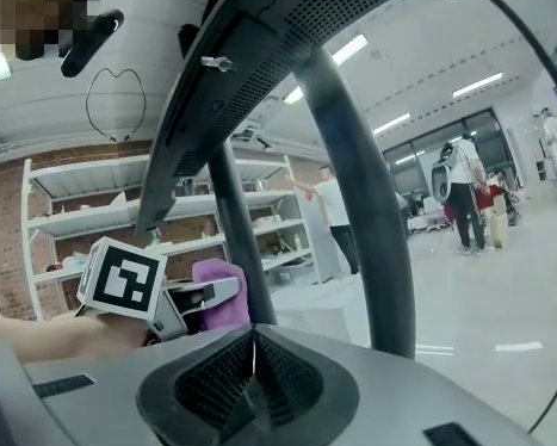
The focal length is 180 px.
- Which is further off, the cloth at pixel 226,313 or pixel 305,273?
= pixel 305,273
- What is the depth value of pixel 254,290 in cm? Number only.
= 28.3
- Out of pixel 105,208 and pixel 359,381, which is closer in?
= pixel 359,381
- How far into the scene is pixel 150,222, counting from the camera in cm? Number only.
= 42.5
